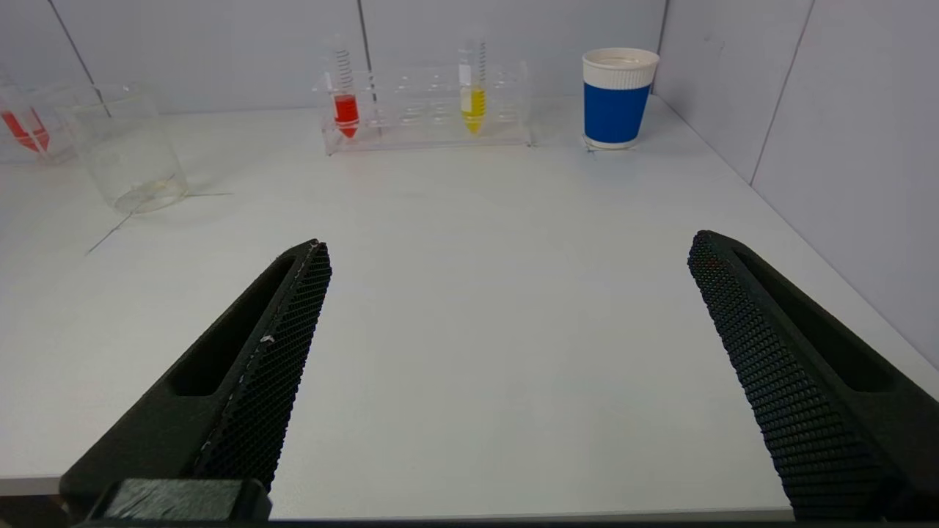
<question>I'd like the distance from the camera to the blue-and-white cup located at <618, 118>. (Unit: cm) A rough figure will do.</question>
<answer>50 cm</answer>
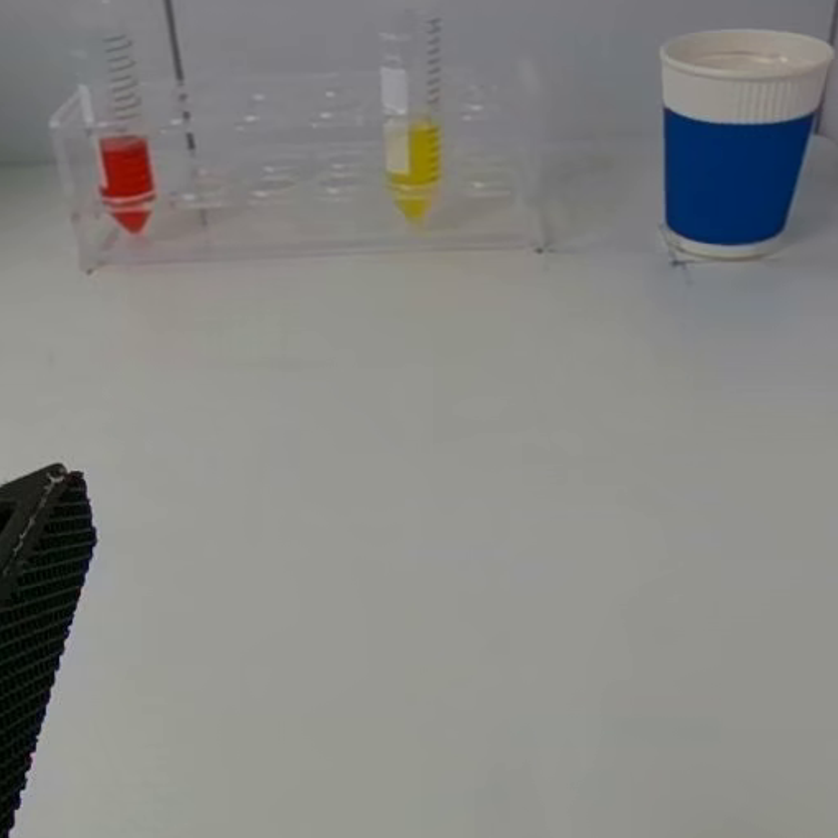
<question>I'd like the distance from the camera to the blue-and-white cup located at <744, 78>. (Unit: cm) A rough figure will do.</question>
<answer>46 cm</answer>
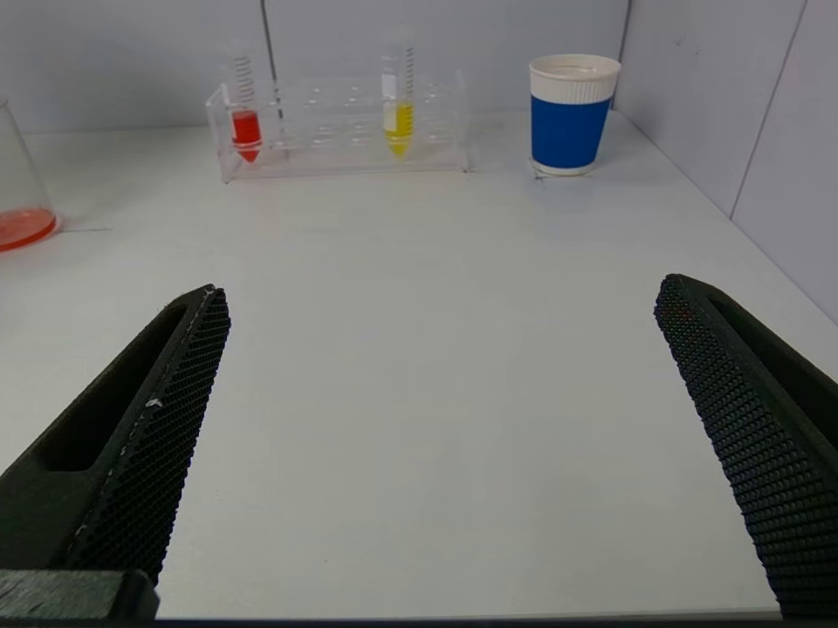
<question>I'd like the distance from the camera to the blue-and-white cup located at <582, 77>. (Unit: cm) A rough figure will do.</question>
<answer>46 cm</answer>
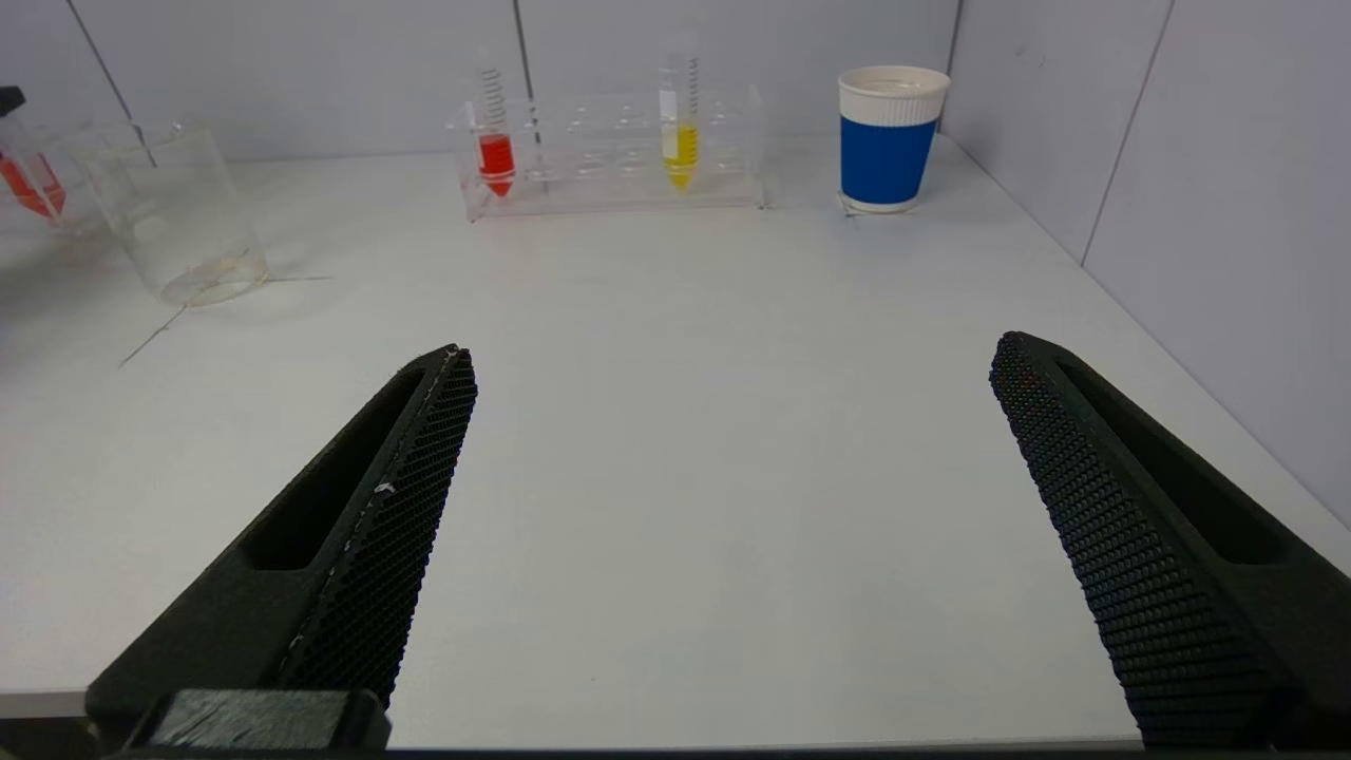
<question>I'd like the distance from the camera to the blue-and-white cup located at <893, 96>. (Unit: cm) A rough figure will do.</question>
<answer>46 cm</answer>
